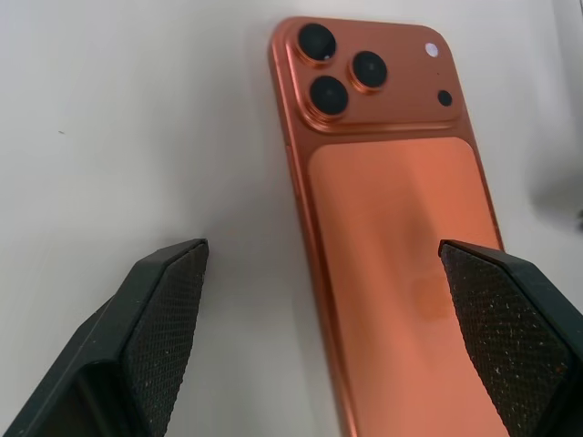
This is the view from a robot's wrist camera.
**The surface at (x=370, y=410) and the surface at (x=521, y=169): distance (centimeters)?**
~12.7 cm

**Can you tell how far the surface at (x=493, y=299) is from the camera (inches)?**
~3.0 in

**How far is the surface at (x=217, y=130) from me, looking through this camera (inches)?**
~4.2 in

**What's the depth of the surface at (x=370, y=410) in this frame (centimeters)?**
~9.9 cm

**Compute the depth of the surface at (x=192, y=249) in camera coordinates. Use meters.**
~0.087 m

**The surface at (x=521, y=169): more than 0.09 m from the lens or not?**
yes

